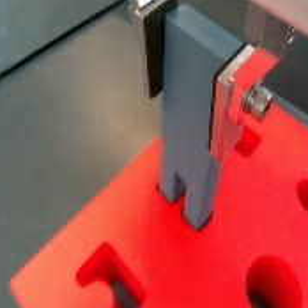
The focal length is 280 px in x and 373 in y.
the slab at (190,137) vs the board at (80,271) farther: board
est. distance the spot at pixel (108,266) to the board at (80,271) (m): 0.024
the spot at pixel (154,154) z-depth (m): 0.221
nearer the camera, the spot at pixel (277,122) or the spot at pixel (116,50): spot at pixel (277,122)
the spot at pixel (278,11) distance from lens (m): 0.073
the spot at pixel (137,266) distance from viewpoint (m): 0.176
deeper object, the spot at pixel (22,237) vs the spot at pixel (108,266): spot at pixel (22,237)
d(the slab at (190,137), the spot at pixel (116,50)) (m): 0.267
